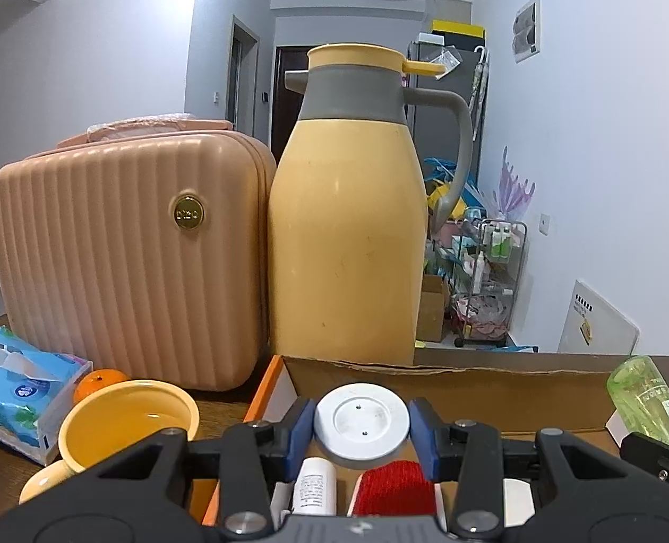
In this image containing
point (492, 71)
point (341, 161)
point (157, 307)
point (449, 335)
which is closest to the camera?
point (341, 161)

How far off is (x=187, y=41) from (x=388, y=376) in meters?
2.58

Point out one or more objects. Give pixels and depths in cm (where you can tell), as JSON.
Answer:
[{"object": "tissue pack", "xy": [9, 386]}, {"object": "small white bottle", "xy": [315, 487], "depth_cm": 22.2}, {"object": "red brush", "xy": [394, 489], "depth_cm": 20.9}, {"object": "pink ribbed case", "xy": [126, 264], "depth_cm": 30.0}, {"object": "yellow mug", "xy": [126, 428], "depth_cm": 23.6}, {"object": "yellow thermos jug", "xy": [346, 232], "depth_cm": 29.3}]

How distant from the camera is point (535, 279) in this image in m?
1.64

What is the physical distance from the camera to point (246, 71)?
354.2 centimetres

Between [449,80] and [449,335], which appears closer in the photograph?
[449,335]

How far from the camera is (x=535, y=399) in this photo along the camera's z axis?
0.956 ft

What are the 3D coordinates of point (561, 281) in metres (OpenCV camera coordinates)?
(0.898, 0.023, 1.397)

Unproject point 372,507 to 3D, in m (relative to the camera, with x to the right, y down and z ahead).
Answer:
(0.019, 0.130, 0.192)

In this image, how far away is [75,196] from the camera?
28.3 cm

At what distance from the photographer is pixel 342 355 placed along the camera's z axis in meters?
0.32

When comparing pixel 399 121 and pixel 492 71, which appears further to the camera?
pixel 492 71

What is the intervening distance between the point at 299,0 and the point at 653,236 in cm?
419.0

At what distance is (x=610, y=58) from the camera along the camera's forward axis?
3.209 ft

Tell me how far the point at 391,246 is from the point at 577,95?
1474 mm

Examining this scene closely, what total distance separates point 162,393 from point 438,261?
2357 millimetres

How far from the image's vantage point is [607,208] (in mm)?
1090

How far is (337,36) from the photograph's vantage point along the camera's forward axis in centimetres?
386.8
